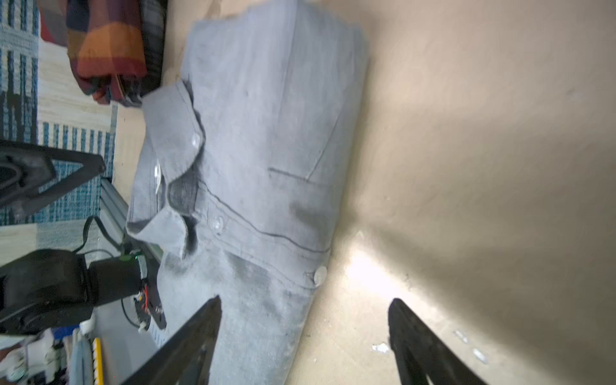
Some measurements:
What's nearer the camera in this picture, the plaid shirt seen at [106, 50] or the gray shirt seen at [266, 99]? the gray shirt
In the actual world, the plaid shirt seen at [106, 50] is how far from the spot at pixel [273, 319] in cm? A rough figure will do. ~35 centimetres
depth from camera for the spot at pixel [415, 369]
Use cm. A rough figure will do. ~8 centimetres
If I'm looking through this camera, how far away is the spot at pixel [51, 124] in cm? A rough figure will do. ~45 centimetres
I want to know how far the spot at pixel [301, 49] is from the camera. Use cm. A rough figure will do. ~10 centimetres
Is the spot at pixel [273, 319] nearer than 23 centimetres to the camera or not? yes
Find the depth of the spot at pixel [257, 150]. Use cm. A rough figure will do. ~12 centimetres
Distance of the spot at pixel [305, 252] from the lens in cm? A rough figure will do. ~13 centimetres
